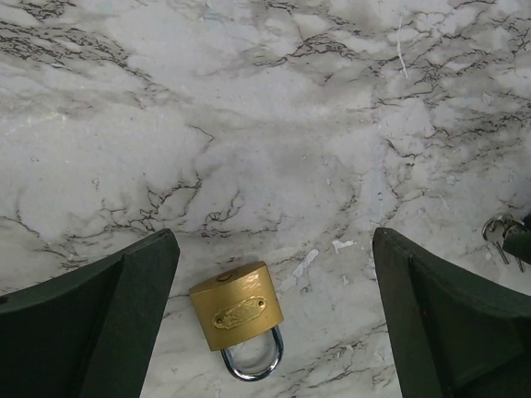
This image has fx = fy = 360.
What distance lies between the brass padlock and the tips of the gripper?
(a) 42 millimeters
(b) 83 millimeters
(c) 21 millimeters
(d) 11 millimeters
b
